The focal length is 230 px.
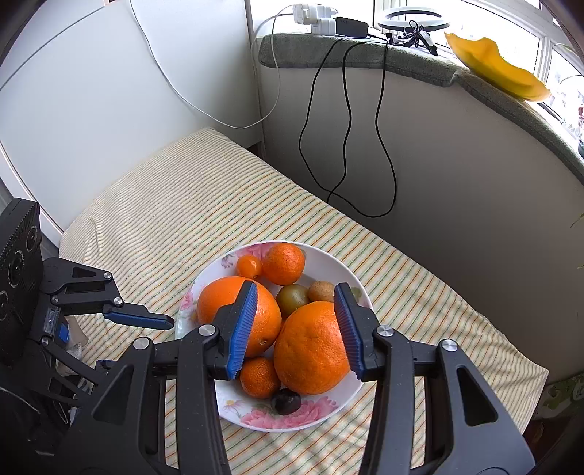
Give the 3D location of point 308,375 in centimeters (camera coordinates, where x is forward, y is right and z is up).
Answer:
(11.6, 1.0, -8.8)

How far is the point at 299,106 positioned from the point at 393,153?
0.22 metres

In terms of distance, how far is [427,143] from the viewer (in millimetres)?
279

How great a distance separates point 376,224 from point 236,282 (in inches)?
15.60

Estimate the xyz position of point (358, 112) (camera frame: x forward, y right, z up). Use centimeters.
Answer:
(33.1, 11.1, 19.9)

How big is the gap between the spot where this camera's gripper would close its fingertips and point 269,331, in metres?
0.05

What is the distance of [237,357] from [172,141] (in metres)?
0.53

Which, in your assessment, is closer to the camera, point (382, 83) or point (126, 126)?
point (382, 83)

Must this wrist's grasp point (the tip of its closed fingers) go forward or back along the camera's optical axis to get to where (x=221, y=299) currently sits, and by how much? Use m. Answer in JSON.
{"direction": "forward", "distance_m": 0.024}

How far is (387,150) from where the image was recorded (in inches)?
13.64

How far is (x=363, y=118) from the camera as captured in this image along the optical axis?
334 millimetres

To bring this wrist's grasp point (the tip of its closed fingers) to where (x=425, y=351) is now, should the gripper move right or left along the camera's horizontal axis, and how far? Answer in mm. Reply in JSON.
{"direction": "right", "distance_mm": 48}

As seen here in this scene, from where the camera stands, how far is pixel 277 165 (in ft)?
2.12

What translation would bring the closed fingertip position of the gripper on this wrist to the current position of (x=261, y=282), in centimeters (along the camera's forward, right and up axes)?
(7.3, -3.0, -1.2)

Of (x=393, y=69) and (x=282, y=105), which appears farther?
(x=282, y=105)

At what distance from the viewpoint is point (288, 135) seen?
515 millimetres

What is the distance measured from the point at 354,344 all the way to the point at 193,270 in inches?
8.79

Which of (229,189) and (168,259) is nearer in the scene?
(168,259)

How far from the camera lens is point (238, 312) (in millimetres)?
89

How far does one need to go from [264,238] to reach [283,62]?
381mm

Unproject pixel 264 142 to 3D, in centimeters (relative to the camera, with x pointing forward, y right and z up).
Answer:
(63.1, -8.5, 26.2)

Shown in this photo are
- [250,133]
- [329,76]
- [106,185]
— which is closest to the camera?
[329,76]

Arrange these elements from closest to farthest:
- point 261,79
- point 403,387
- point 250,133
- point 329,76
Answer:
point 403,387 → point 329,76 → point 261,79 → point 250,133

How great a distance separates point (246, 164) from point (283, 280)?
0.24m

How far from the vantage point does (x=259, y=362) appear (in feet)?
0.50

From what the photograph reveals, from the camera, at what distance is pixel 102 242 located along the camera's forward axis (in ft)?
0.91

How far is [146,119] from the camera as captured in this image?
0.37 meters
